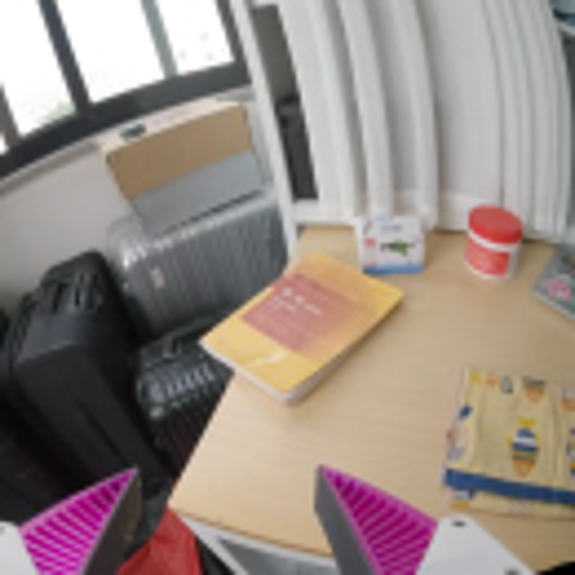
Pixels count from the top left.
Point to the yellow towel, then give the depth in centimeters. (537, 440), 32 cm
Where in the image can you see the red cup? (497, 241)
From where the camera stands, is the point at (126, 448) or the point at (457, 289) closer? The point at (457, 289) is the nearer one.
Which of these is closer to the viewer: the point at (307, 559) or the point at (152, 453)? Pretty sure it's the point at (307, 559).
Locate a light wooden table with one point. (387, 400)
